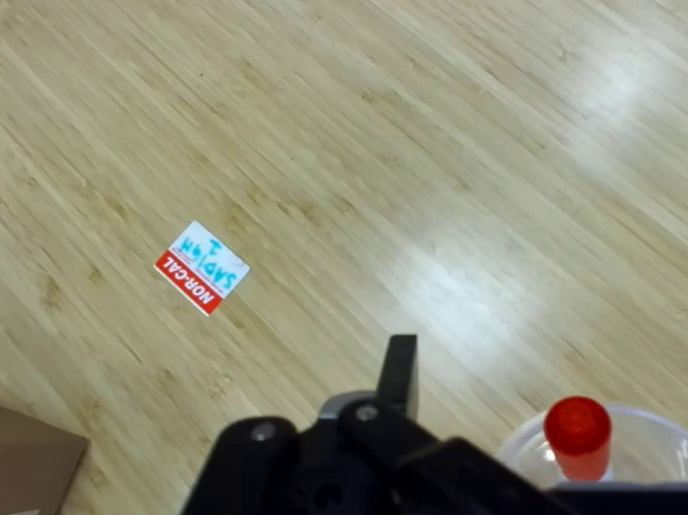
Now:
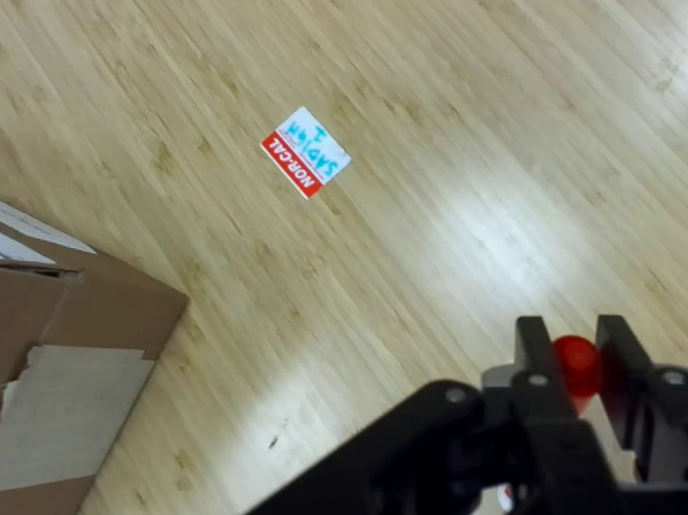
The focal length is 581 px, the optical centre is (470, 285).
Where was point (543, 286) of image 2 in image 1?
[462, 374]
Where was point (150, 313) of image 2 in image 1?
[41, 468]
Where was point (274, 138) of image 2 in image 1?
[167, 256]
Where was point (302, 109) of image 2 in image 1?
[195, 223]
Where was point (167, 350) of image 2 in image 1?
[69, 503]
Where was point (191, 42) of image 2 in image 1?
[74, 170]
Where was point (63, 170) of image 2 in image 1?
out of view
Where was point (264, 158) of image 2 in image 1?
[159, 279]
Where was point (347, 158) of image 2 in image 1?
[245, 268]
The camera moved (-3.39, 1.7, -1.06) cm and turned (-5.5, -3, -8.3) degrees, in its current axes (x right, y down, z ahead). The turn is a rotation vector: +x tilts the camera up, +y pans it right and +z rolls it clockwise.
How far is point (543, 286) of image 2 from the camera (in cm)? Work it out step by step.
Same point in image 1: (462, 374)
Lens distortion: small
With the camera's turn undone = (462, 374) rotated by (5.5, 3, 8.3) degrees = (484, 318)
Parallax in x = 484 − 543 = -59 px
Pixels from centre = 484 − 470 = 14 px
Depth = (focal length × move right − pixels from centre × move ahead) ÷ parallax = (581 × (-3.39) − 14 × (-1.06)) ÷ (-59) = (-1969.59 − (-14.84)) ÷ (-59) = -1954.75 ÷ (-59) = 33.1 cm
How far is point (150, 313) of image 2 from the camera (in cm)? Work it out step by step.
Same point in image 1: (41, 468)
Lens distortion: small
With the camera's turn undone = (41, 468) rotated by (5.5, 3, 8.3) degrees = (77, 346)
Parallax in x = 77 − 150 = -73 px
Pixels from centre = 77 − 470 = -393 px
Depth = (focal length × move right − pixels from centre × move ahead) ÷ parallax = (581 × (-3.39) − (-393) × (-1.06)) ÷ (-73) = (-1969.59 − 416.58) ÷ (-73) = -2386.17 ÷ (-73) = 32.7 cm
